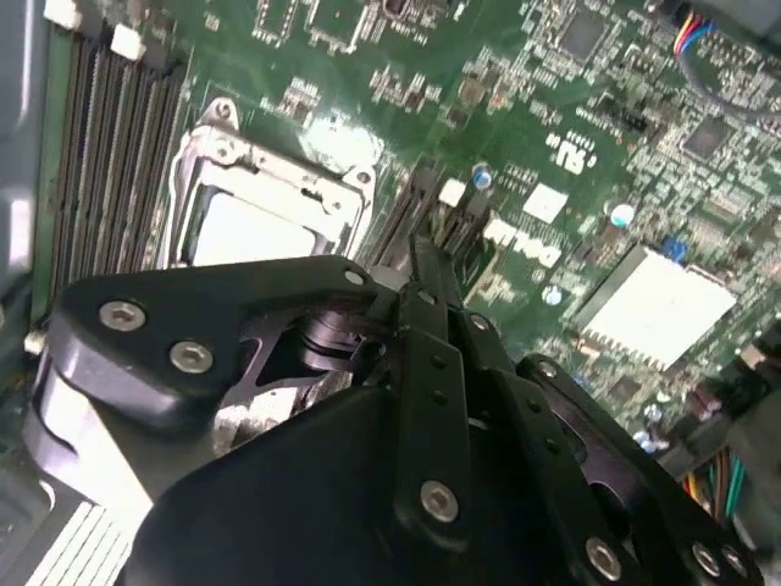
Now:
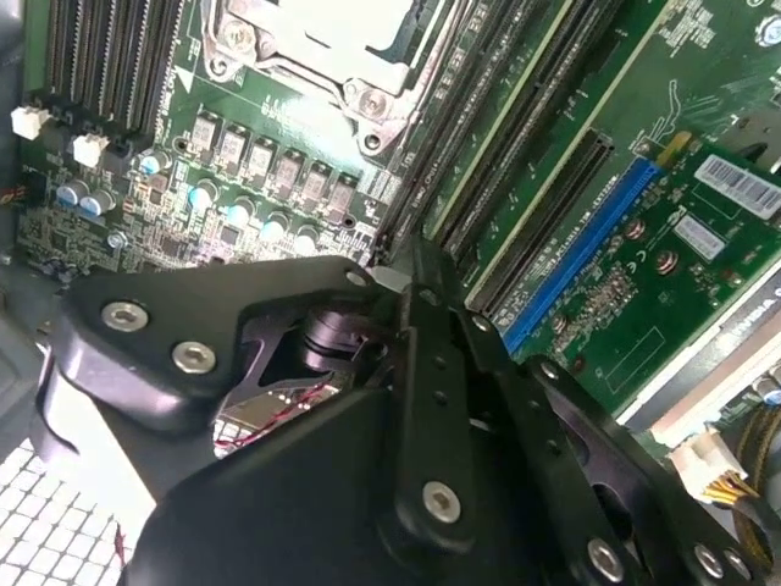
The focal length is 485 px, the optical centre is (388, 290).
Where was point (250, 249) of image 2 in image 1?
hidden
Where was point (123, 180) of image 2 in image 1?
hidden
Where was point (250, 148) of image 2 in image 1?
hidden
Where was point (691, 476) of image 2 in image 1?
hidden
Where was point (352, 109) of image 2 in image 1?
hidden
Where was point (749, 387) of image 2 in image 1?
hidden
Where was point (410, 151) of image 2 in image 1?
hidden
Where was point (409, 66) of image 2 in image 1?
hidden
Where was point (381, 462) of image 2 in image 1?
on the gripper
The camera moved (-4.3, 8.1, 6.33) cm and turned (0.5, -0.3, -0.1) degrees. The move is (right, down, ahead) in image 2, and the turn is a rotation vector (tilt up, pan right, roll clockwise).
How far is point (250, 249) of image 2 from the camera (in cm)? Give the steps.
In image 1: hidden, so can't triangulate
Estimated depth ≈ 19.4 cm
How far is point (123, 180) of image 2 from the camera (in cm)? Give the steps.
In image 1: hidden, so can't triangulate
Estimated depth ≈ 18.2 cm
